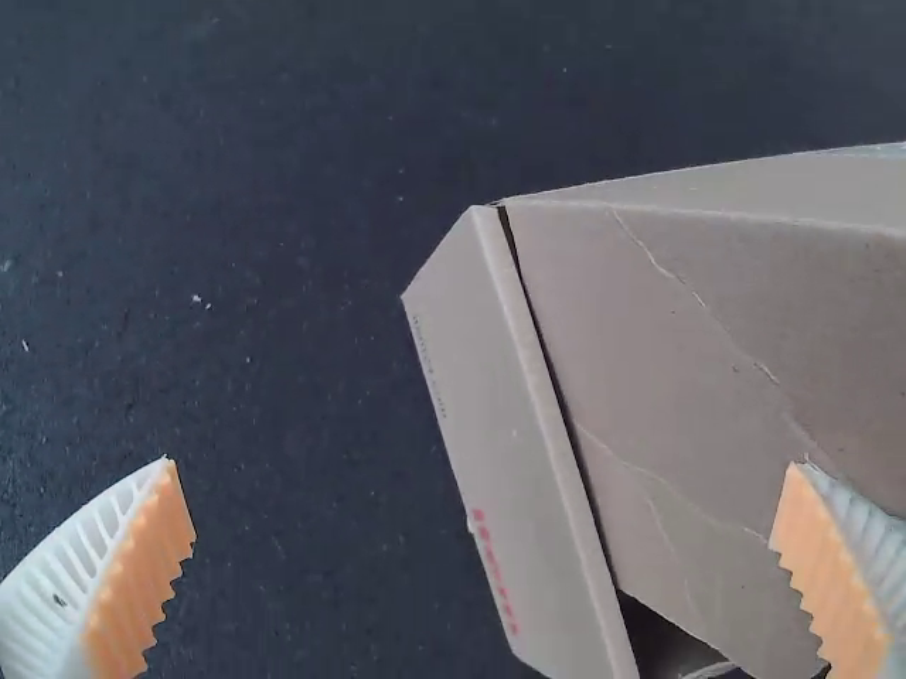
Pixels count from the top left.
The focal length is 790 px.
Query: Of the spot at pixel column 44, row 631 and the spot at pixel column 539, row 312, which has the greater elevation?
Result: the spot at pixel column 44, row 631
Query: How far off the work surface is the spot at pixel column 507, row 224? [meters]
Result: 0.091 meters
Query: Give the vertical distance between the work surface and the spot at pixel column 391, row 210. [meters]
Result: 0.000 meters
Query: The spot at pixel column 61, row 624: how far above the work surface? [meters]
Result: 0.146 meters
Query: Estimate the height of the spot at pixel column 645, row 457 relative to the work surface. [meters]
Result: 0.110 meters
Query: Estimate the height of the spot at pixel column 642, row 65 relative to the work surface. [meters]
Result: 0.000 meters
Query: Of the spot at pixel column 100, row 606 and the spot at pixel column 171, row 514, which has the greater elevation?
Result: the spot at pixel column 100, row 606
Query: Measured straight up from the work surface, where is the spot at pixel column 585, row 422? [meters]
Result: 0.092 meters
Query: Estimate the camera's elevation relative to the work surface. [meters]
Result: 0.247 meters
